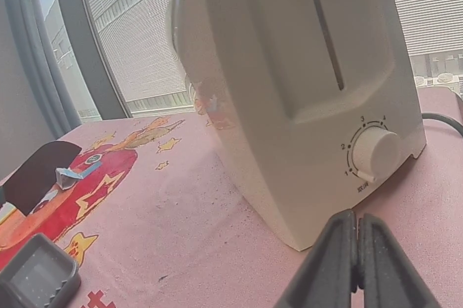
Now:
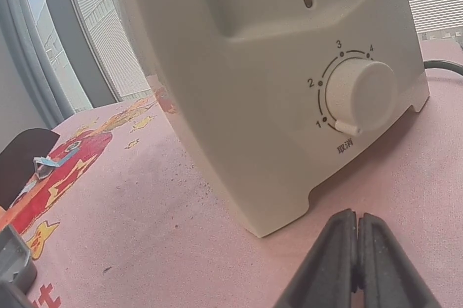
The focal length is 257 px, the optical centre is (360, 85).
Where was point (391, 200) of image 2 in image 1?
[394, 226]
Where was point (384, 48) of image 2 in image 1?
[393, 116]
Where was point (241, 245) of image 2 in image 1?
[284, 257]
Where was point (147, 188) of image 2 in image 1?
[188, 209]
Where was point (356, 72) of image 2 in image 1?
[375, 140]
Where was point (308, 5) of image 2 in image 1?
[341, 88]
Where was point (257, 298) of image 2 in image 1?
hidden
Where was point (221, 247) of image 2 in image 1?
[267, 258]
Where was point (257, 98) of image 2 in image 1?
[308, 158]
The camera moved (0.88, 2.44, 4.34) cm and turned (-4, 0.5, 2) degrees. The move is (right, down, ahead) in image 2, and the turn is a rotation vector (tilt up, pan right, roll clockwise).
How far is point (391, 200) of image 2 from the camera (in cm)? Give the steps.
Same point in image 1: (394, 226)
Lens distortion: too large to triangulate
Depth: about 10.1 cm
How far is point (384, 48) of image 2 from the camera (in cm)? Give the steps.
Same point in image 1: (393, 116)
Lens distortion: small
Without the rotation = (393, 116) rotated by (4, -0.5, -2) degrees = (391, 97)
Shift in y = 97 - 48 = 49 px
Pixels from centre = 97 - 85 = 12 px
Depth = (focal length * move down - pixels from centre * move ahead) / shift = (257 * 2.44 - 12 * 4.34) / 49 = (627.08 - 52.08) / 49 = 575 / 49 = 11.7 cm
